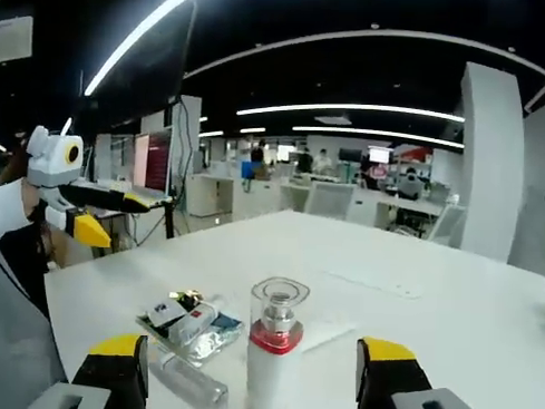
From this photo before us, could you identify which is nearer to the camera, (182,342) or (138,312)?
(182,342)

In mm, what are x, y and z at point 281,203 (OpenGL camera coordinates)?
(110, 14, -2891)

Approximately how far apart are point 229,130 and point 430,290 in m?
5.738

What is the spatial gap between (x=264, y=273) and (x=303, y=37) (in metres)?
3.028

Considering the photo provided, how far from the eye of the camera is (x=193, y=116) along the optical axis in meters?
4.757

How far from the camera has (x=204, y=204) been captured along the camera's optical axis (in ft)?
13.329

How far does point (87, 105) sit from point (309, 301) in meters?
2.009

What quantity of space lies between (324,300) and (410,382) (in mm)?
415

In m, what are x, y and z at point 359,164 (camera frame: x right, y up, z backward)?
(2.116, 1.004, -5.422)

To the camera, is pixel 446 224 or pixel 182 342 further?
pixel 446 224

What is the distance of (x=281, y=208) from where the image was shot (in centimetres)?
290.4

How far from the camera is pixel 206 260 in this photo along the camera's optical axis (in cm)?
60.2

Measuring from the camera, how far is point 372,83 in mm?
3662

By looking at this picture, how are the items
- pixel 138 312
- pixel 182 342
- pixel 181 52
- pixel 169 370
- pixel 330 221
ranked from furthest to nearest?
pixel 330 221
pixel 181 52
pixel 138 312
pixel 182 342
pixel 169 370

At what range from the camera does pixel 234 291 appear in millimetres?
456

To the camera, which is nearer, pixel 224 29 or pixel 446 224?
pixel 446 224

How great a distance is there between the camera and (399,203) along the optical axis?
232.9cm

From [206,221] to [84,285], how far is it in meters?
3.487

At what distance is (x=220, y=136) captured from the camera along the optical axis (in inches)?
221.17

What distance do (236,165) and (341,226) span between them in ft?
8.733

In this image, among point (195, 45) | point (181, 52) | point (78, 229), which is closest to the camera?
point (78, 229)

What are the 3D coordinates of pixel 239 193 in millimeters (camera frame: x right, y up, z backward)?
(-471, 161, -3326)

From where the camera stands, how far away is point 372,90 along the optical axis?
13.162 feet
